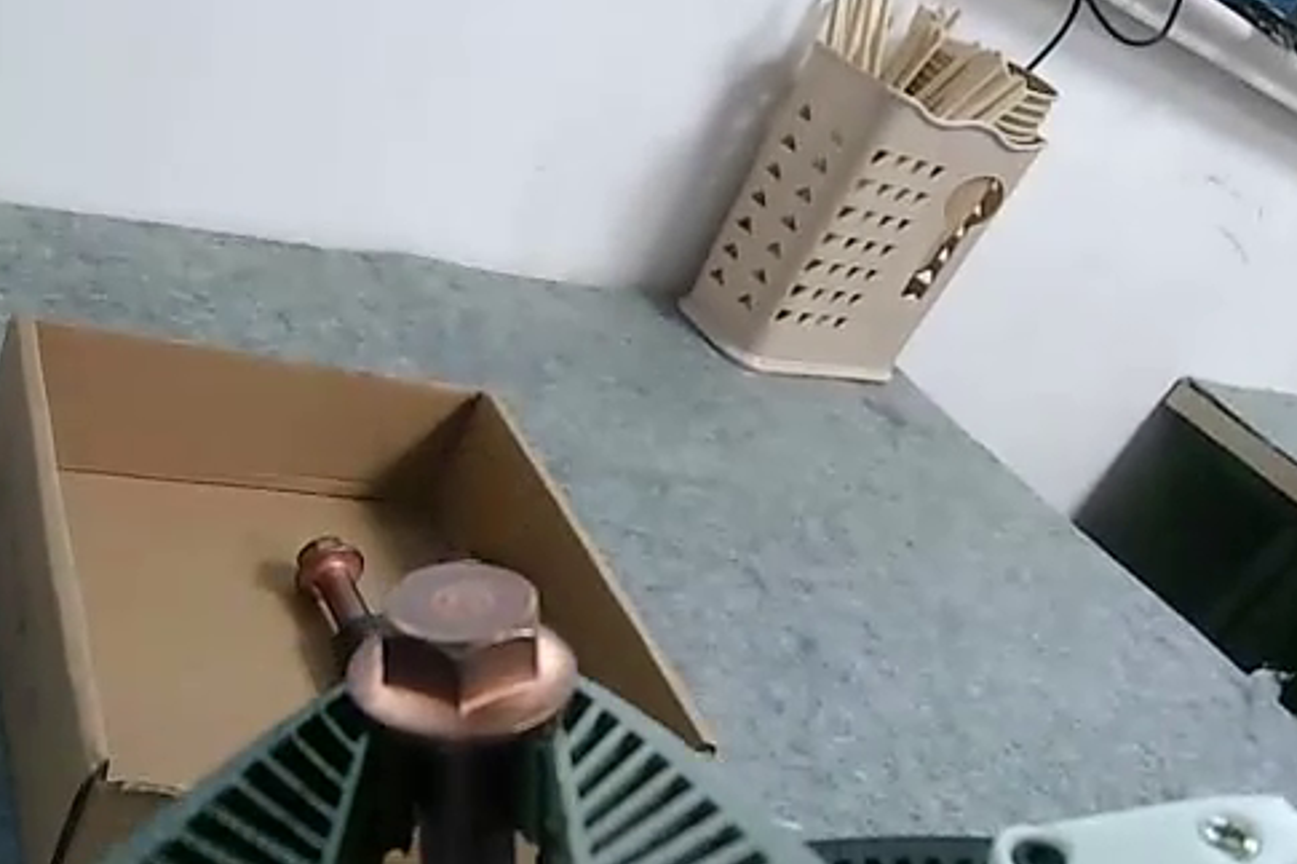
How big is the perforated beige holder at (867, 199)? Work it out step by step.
Actual size: about 15.5 cm
Edge pixels: (786, 374), (919, 108)
Size in the image = sqrt((919 - 786)^2 + (374 - 108)^2) = 297 px
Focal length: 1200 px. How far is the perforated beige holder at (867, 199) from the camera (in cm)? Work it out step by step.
Depth = focal length * actual size / size in the image = 1200 * 15.5 / 297 = 62.6 cm
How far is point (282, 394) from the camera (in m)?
0.369
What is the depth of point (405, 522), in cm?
40.9
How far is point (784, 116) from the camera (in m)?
0.663
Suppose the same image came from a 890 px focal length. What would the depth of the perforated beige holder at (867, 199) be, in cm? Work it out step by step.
Depth = focal length * actual size / size in the image = 890 * 15.5 / 297 = 46.4 cm
